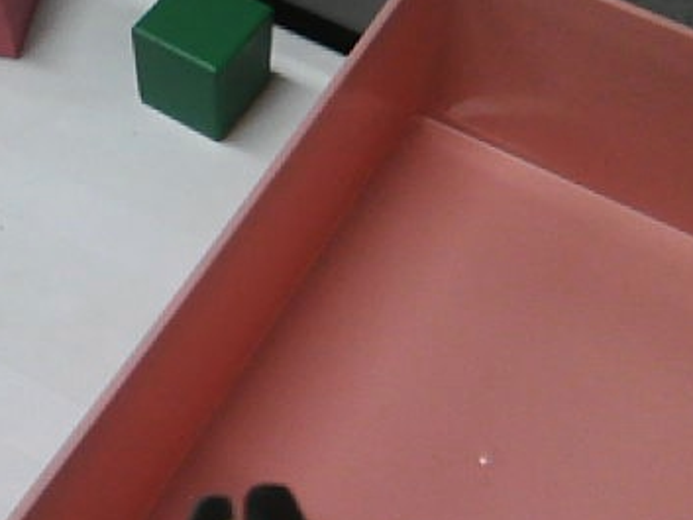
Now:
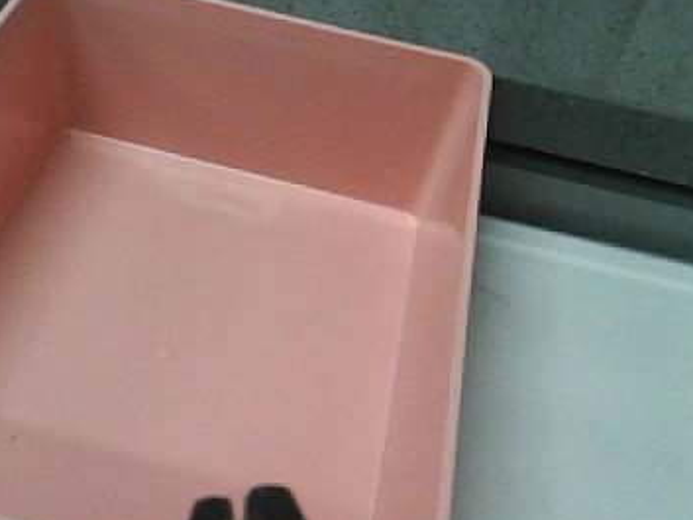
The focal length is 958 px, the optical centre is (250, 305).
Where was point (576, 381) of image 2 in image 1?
out of view
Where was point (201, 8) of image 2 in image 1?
[631, 24]
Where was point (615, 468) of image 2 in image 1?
out of view
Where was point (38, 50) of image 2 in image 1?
[409, 46]
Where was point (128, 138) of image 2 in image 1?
[491, 140]
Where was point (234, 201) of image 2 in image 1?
[606, 247]
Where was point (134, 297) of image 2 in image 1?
[464, 370]
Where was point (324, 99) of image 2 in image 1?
out of view
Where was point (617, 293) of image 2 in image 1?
out of view
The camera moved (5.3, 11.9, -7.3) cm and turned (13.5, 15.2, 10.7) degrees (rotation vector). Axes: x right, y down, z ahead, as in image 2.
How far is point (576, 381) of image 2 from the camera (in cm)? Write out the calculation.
Match in image 1: out of view, so can't triangulate
Depth by eye ≈ 47.8 cm
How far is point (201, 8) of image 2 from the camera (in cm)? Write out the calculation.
Match in image 1: (631, 24)
Lens distortion: small
With the camera's turn undone = (631, 24) rotated by (-13.5, -15.2, -10.7) degrees = (317, 230)
Parallax in y = 230 - 8 = 222 px
Pixels from centre = 230 - 305 = -75 px
Depth = (focal length · move down - pixels from centre · move ahead) / parallax = (958 · 11.9 - (-75) · (-7.3)) / 222 = (11400.2 - 547.5) / 222 = 10852.7 / 222 = 48.9 cm
